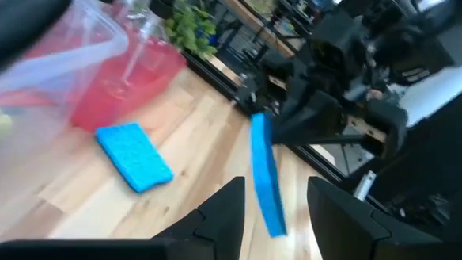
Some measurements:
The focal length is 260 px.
The forward distance from the fingertips along the gripper's pointing direction to the blue sponge at <132, 154> is 0.227 m.
The sideways correction needed to align the end effector with the blue sponge at <132, 154> is 0.178 m left.
